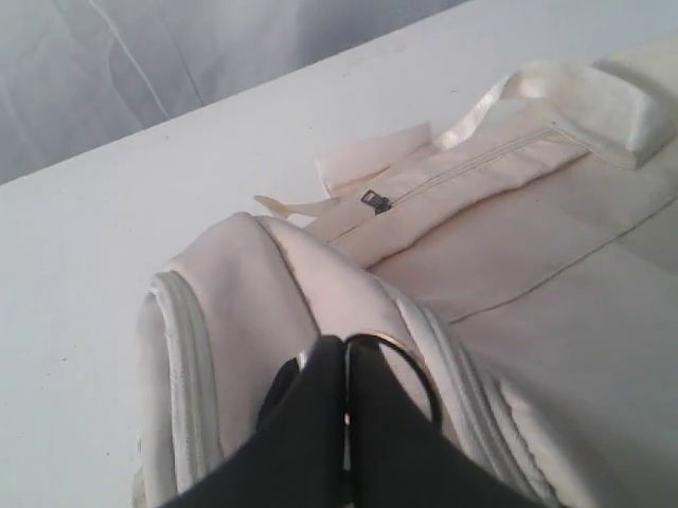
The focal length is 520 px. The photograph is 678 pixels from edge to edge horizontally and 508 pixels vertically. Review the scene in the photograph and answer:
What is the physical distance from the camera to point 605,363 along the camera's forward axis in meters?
0.275

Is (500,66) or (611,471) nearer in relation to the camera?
(611,471)

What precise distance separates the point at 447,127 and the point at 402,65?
13.5 centimetres

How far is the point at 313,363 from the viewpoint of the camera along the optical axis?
0.099 meters

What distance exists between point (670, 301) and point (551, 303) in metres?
0.062

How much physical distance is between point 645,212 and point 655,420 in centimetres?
13.8

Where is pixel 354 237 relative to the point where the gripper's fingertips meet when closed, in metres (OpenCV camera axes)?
(0.010, -0.027, 0.243)

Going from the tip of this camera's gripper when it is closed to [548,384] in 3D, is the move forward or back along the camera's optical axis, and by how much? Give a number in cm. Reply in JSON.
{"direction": "forward", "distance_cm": 15.1}

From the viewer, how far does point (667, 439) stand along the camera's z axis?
0.246 metres

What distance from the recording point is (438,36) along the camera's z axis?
622 millimetres

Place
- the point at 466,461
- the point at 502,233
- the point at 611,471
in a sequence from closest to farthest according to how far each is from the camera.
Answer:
the point at 466,461
the point at 611,471
the point at 502,233

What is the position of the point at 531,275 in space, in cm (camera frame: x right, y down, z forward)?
(11.8, 2.8, 32.0)

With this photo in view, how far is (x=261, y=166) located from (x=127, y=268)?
15.7cm

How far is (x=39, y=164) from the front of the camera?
0.628 metres

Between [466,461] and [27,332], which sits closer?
[466,461]

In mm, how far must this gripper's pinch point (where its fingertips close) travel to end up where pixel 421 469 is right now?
53

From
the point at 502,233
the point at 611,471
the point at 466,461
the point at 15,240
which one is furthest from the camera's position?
the point at 15,240

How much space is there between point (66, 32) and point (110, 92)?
77 millimetres

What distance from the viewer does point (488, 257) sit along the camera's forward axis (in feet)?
1.097

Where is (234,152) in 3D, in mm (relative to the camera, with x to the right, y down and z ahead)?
(-107, -81, 543)

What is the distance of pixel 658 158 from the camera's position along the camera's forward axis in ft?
1.139

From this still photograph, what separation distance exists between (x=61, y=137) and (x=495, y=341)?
546mm

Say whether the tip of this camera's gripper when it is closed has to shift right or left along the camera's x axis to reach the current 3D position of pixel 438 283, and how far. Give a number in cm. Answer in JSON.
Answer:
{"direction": "right", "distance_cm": 6.2}

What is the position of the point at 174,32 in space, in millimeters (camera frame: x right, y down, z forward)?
(-176, -215, 568)

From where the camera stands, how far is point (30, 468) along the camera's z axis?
14.25 inches

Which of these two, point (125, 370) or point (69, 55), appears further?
point (69, 55)

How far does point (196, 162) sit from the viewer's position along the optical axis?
1.786ft
